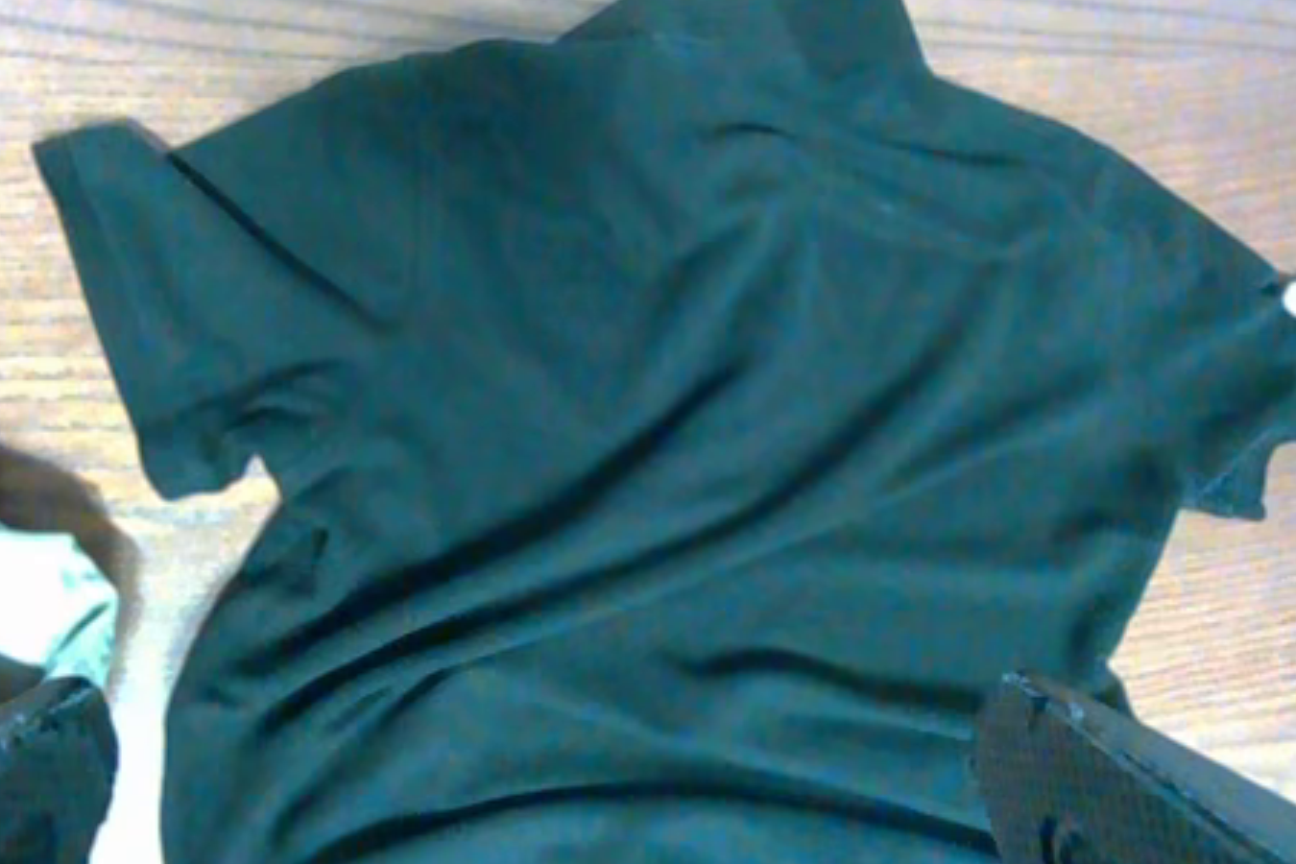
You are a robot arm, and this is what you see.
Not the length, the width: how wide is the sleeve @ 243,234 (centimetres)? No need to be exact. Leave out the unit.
13

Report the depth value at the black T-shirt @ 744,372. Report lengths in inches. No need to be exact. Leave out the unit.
16

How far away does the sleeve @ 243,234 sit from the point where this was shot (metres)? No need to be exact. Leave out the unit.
0.38

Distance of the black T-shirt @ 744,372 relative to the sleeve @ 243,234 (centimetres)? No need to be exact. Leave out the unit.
22

